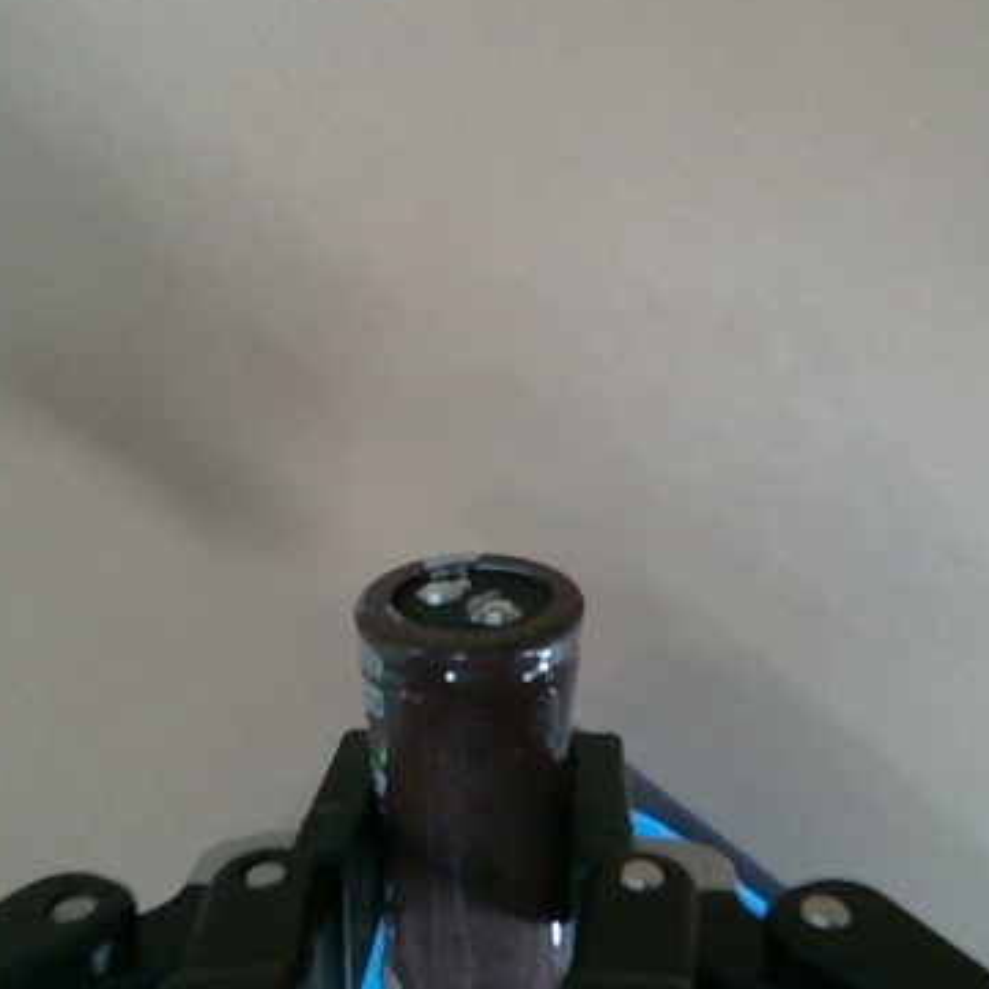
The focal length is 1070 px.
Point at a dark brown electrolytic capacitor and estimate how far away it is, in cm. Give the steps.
Position in the image: (467, 636)
Edge pixels: (382, 802), (565, 802)
Span in pixels = 565 - 382 = 183 px
Actual span ~ 2.5 cm
Depth = focal length * actual span / span in pixels = 1070 * 2.5 / 183 = 14.6 cm
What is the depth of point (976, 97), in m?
0.246
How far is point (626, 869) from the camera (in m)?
0.119
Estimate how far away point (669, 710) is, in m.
0.280
